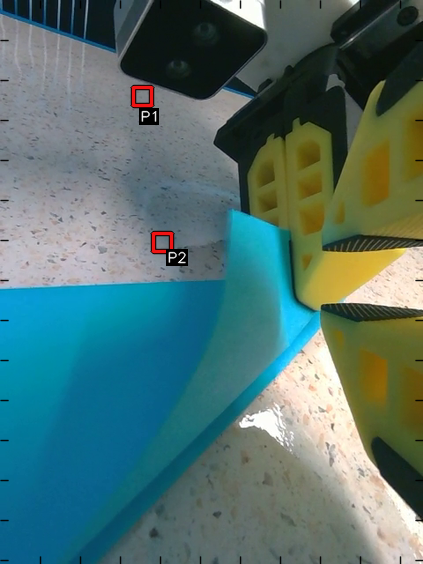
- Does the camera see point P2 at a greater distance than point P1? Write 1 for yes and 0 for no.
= 0
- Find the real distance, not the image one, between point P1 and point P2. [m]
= 0.249
